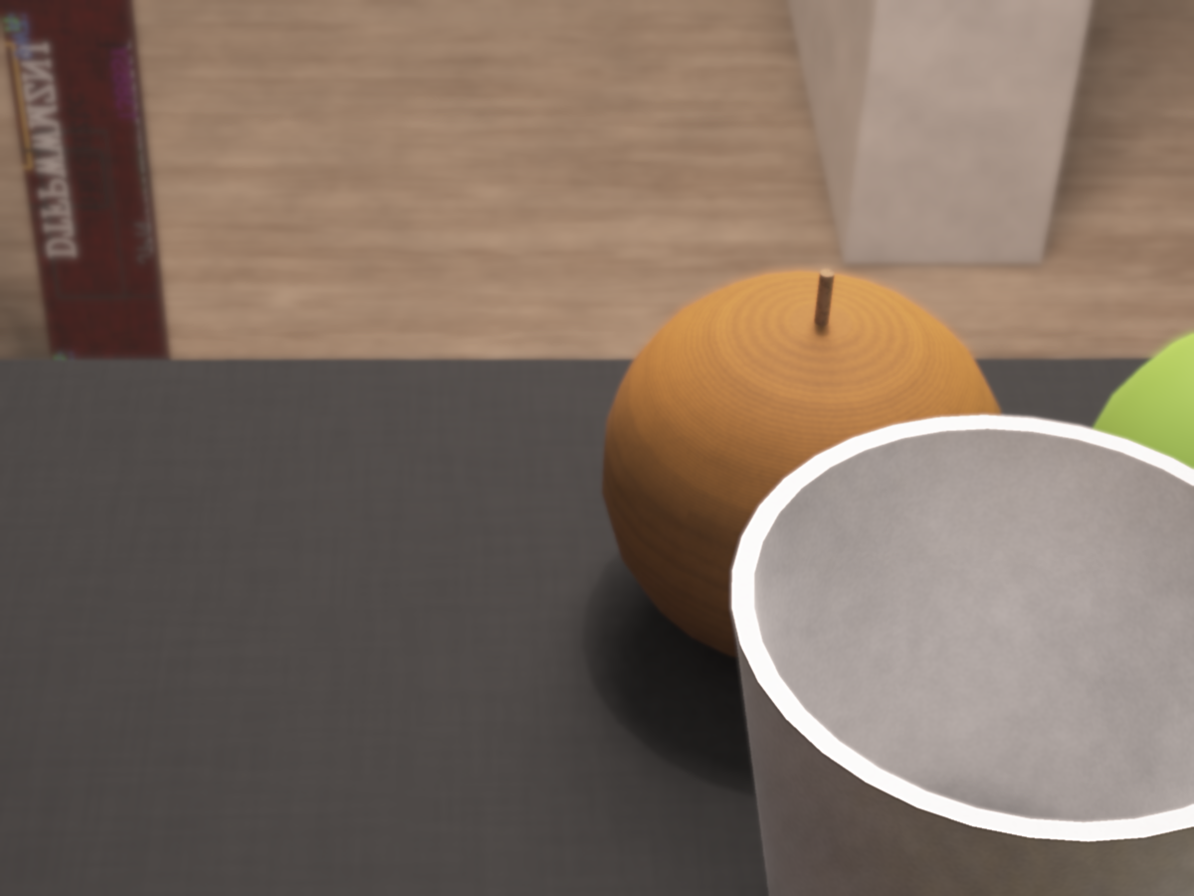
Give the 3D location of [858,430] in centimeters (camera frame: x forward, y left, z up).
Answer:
(38.4, -4.3, 0.3)

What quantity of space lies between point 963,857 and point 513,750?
121 millimetres

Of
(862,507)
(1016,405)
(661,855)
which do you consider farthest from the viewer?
(1016,405)

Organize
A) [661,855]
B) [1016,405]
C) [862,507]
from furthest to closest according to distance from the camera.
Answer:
[1016,405]
[661,855]
[862,507]

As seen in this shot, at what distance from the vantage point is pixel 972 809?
0.301 meters

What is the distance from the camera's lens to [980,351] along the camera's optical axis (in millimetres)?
1794

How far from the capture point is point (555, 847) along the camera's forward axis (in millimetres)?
392

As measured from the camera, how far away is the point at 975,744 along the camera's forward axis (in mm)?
390

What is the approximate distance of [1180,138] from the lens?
2033mm

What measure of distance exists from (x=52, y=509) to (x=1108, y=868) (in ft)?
0.753

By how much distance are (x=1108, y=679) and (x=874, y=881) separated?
0.072 meters

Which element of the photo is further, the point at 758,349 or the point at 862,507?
the point at 758,349

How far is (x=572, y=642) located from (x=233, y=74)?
169.9cm

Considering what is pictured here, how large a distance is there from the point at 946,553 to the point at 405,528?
4.81 inches

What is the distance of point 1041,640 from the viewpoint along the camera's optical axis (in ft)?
1.236

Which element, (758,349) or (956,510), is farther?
(758,349)

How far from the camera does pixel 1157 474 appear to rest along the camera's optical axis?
35.4 cm

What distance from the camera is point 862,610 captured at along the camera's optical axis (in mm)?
370

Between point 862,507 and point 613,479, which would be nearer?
point 862,507

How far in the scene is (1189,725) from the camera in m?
0.361

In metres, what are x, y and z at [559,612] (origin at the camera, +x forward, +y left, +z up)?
(0.435, 0.007, -0.030)

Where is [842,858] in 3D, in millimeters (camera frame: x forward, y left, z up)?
(322, -34, -56)

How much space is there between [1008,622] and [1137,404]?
1.78 inches
